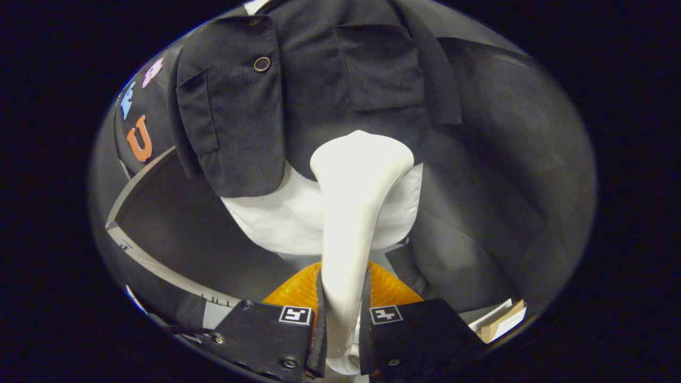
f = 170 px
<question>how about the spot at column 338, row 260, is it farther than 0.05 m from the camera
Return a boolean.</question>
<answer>true</answer>
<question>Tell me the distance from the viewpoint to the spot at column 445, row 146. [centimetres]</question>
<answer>Roughly 47.5 cm.</answer>
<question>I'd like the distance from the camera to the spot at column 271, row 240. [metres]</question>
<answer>About 0.274 m from the camera.</answer>
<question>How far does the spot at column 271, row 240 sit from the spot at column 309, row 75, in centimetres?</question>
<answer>About 29.5 cm.</answer>
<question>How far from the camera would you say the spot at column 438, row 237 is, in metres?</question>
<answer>About 0.620 m from the camera.</answer>
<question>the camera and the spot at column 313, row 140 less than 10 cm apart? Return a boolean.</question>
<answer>false</answer>
